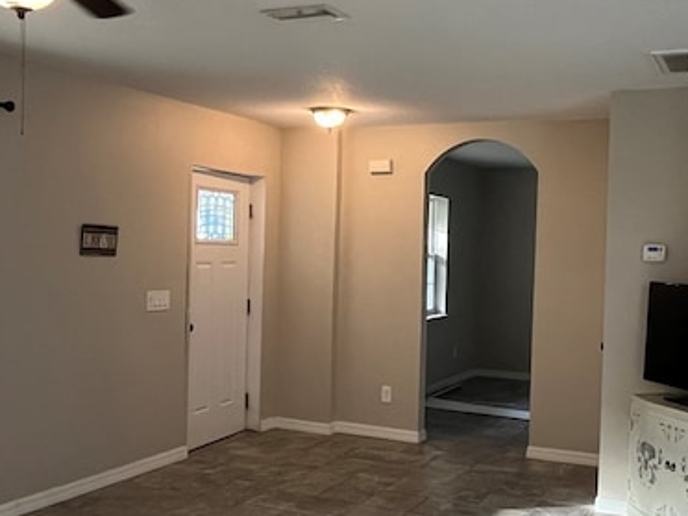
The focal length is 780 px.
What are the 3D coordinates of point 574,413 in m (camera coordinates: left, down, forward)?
(-1.62, 1.09, 5.37)

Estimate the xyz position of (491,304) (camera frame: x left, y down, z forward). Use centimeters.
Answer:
(-174, 55, 911)

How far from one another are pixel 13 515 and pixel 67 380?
0.76 m

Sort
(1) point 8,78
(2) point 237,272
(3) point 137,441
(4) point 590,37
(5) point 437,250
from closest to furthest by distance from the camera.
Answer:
1. (4) point 590,37
2. (1) point 8,78
3. (3) point 137,441
4. (2) point 237,272
5. (5) point 437,250

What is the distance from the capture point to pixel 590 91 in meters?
4.43

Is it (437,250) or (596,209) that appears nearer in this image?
(596,209)

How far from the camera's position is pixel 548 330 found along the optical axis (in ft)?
17.9

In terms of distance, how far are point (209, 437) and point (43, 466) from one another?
155 centimetres

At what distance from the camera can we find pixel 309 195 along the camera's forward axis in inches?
248

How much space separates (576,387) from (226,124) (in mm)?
3126

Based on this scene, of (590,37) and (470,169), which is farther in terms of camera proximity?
(470,169)

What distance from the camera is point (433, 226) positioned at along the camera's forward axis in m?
8.33

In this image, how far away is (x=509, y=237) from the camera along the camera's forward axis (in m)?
9.02

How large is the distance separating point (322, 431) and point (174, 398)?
1.37 meters

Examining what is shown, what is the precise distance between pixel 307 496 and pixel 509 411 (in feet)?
9.84

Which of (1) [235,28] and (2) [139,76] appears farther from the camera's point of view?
(2) [139,76]

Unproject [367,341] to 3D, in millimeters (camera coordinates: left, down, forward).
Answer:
(-189, 663, 6206)

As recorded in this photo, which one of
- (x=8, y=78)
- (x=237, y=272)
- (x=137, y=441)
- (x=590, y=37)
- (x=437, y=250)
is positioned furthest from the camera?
(x=437, y=250)

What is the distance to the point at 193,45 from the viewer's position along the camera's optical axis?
12.3 feet

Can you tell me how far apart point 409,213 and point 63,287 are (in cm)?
261

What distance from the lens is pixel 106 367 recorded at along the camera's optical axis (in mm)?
4846

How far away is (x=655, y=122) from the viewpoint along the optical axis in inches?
169

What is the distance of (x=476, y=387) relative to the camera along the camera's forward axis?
8311mm
